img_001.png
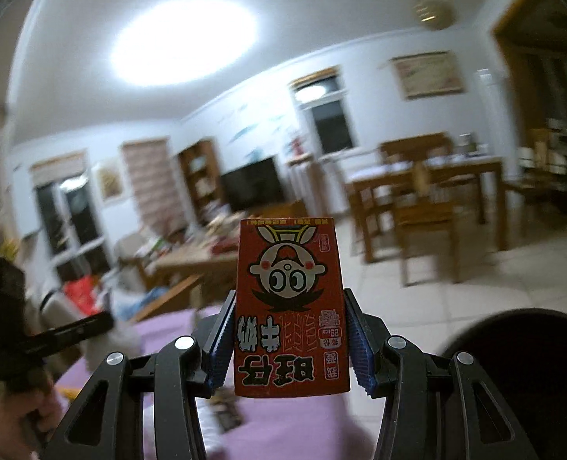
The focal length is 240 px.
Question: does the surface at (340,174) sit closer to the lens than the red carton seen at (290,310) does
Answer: no

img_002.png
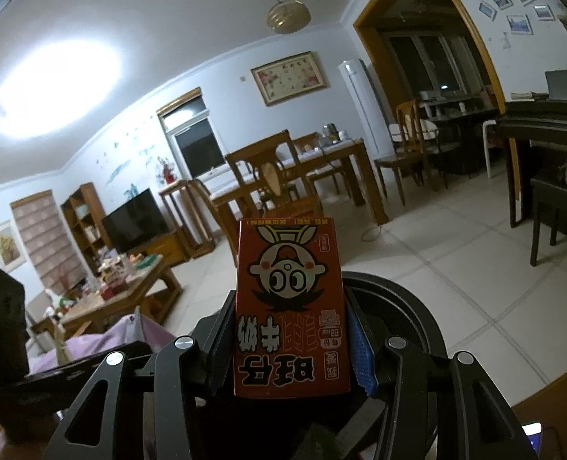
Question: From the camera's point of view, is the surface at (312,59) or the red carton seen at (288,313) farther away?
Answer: surface at (312,59)

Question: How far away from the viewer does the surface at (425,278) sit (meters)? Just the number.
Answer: 1.19

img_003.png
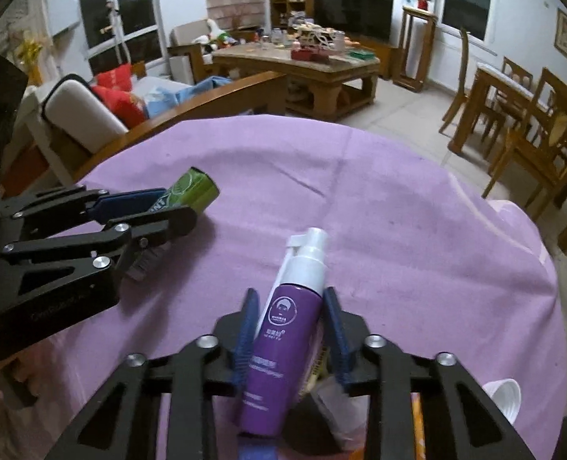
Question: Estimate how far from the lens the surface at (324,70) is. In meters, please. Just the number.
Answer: 1.28

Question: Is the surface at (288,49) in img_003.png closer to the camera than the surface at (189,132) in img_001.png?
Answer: yes

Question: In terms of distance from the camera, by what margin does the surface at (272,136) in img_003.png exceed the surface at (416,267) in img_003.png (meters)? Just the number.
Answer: 0.07

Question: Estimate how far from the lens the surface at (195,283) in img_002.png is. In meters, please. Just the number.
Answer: 2.46

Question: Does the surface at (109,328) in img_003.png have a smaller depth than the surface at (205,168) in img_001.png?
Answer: yes

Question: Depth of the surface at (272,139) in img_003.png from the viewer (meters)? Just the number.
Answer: 0.20

